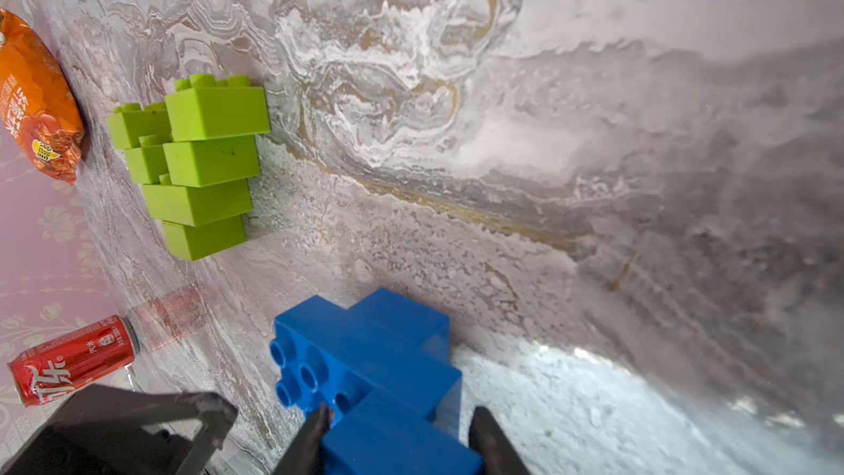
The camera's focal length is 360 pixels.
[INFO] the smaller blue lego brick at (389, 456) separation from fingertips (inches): 0.8
